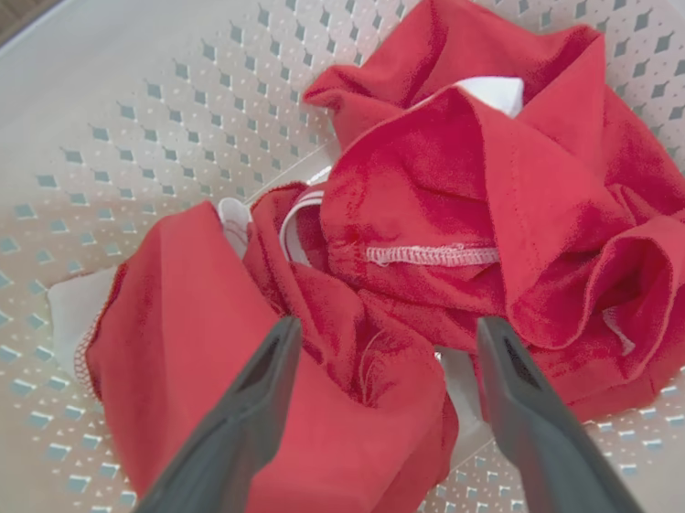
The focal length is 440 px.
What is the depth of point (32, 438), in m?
0.134
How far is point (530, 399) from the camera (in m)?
0.084
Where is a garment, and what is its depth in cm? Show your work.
Pixel: (412, 251)
Edges: (118, 453), (649, 132)
Size in pixels = sqrt((649 - 118)**2 + (453 - 132)**2) = 620 px
Physical size ~ 25.6 cm
Distance from the camera = focal length * physical size / size in pixels = 440 * 25.6 / 620 = 18.2 cm
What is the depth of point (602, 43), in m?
0.181
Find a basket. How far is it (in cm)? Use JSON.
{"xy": [91, 107], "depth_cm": 15.8}
